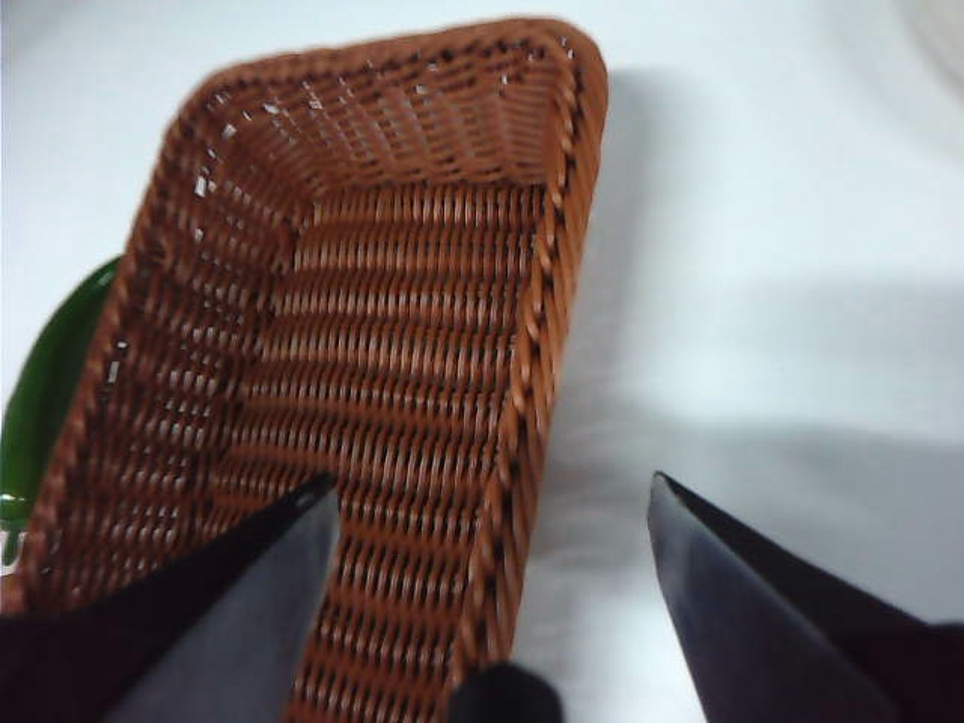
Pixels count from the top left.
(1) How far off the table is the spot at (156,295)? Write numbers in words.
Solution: six centimetres
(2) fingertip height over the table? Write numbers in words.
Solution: eleven centimetres
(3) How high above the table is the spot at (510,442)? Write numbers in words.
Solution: six centimetres
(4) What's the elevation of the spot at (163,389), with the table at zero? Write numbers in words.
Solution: four centimetres
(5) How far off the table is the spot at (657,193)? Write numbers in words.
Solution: zero centimetres
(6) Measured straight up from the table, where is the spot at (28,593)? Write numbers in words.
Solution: six centimetres
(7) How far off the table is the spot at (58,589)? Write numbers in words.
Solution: six centimetres
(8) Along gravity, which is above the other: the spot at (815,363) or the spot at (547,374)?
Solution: the spot at (547,374)
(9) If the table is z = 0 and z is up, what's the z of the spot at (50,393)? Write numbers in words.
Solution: four centimetres
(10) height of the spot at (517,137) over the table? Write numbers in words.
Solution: three centimetres
